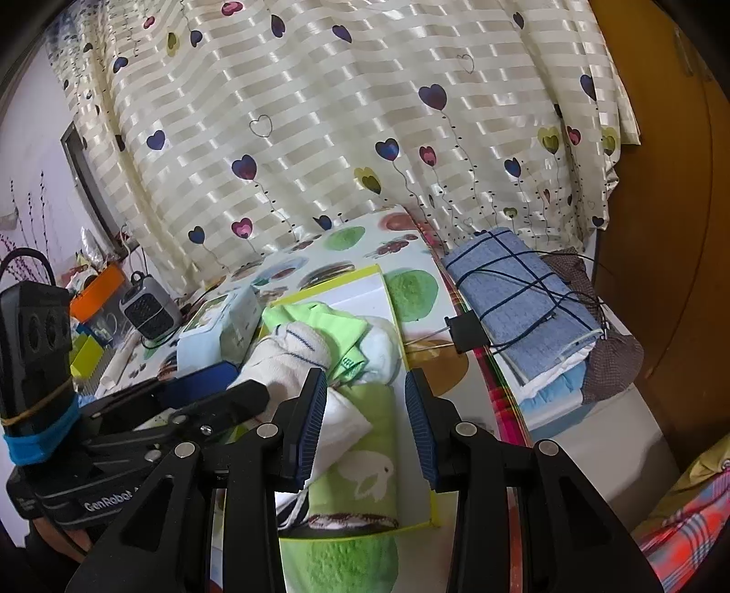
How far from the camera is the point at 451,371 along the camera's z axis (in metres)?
0.225

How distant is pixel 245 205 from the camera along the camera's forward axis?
1.939ft

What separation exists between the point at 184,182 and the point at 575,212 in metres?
1.025

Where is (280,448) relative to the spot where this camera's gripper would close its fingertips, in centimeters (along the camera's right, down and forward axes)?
(-2.6, 0.7, -5.4)

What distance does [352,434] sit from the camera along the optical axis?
0.493ft

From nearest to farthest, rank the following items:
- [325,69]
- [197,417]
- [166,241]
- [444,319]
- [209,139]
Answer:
1. [197,417]
2. [444,319]
3. [325,69]
4. [209,139]
5. [166,241]

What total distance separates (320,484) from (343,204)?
578mm

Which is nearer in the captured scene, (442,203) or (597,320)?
(597,320)

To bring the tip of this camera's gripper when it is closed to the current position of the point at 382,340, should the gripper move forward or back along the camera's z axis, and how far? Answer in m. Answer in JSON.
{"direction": "forward", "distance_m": 0.092}

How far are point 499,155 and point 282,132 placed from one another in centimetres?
47.9

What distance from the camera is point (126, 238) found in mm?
663

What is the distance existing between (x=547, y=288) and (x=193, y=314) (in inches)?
29.43

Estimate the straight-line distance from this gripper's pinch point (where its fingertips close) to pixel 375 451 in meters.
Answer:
0.067

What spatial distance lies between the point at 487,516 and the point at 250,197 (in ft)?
2.253

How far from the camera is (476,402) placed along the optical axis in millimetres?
193

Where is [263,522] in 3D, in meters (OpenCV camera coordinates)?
(-0.022, 0.047, 0.045)

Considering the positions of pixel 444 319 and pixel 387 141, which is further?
pixel 387 141

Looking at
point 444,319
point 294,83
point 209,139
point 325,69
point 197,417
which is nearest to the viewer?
point 197,417

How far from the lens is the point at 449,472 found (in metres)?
0.065

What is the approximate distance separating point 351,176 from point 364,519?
0.612 m

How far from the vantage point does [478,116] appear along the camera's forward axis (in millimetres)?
470

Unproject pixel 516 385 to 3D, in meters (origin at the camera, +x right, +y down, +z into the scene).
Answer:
(0.256, 0.132, 0.406)

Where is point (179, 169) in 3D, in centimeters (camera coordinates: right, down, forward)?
(-43.2, -32.2, 49.7)

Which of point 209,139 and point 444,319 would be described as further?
point 209,139

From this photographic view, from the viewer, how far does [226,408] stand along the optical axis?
4.56 inches

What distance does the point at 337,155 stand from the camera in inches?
21.40

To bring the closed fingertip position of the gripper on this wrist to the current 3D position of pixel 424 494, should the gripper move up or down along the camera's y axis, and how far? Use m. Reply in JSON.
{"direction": "down", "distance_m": 0.076}
